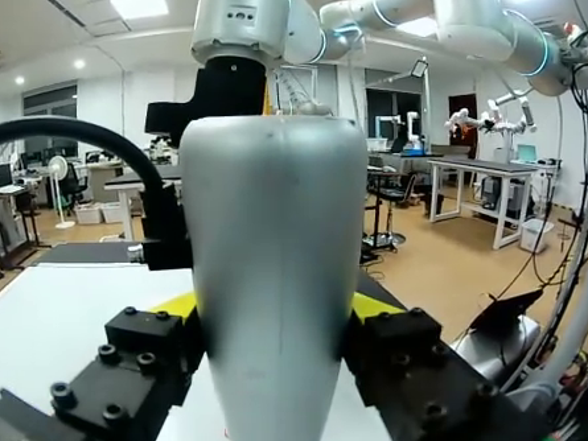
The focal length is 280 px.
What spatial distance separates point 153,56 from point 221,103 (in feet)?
15.847

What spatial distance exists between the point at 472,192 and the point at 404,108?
233.5cm

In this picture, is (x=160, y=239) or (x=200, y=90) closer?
(x=160, y=239)

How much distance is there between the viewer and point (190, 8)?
2412 millimetres

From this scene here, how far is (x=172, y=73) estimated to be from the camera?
4.223m

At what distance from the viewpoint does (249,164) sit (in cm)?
6.6

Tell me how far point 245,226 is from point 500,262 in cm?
265.7

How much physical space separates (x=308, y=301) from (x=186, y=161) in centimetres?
5.3

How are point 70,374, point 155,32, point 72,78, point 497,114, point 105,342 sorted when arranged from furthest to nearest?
point 72,78 → point 155,32 → point 497,114 → point 105,342 → point 70,374

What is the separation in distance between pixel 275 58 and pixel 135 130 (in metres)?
5.179

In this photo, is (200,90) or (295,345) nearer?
(295,345)

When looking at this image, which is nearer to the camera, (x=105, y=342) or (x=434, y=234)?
(x=105, y=342)

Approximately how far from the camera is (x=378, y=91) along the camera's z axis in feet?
17.110

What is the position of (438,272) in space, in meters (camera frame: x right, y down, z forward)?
(1.118, 0.426, 1.945)

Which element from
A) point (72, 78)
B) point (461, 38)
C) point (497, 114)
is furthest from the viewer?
point (72, 78)

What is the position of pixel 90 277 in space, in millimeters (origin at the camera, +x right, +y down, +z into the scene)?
(-353, 112, 389)

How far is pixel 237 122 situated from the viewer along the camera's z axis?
2.65 inches

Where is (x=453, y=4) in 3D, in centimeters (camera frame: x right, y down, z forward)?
(24.7, -30.8, 26.7)

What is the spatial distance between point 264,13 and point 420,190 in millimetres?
4170

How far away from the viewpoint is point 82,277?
1.257 ft

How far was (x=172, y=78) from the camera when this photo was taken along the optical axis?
423.5 cm

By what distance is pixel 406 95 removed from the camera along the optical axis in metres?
5.352

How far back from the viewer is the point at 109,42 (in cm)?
265.2
